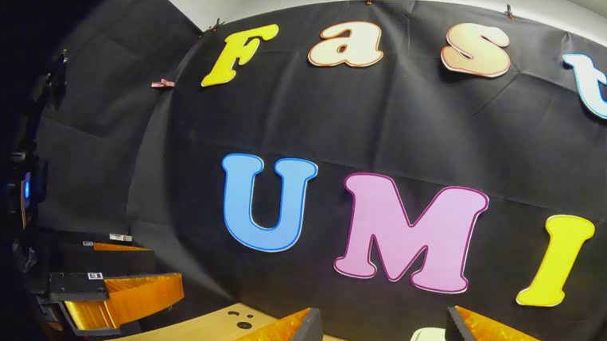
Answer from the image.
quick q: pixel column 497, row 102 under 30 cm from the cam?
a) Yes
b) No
b) No
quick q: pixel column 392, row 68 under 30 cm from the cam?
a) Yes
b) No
b) No
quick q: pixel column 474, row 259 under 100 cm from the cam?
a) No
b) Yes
b) Yes
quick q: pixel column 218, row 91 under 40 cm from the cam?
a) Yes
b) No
b) No
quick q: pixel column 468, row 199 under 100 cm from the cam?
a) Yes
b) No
a) Yes
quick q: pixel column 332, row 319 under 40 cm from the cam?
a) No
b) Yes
a) No
